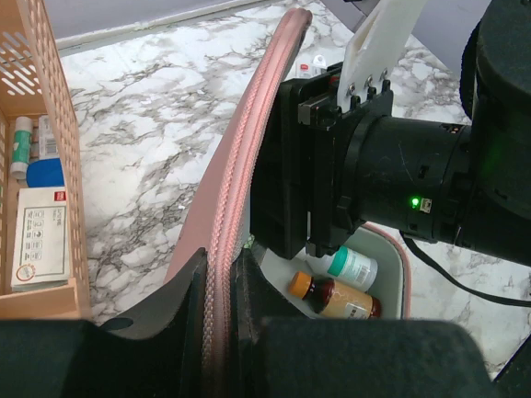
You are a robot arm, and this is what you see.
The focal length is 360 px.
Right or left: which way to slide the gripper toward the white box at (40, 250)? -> left
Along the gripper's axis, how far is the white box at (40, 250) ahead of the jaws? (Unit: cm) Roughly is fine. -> about 12 cm
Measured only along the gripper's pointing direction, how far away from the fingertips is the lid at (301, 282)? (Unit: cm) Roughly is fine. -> about 12 cm
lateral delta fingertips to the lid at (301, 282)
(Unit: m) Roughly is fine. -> 0.08 m right
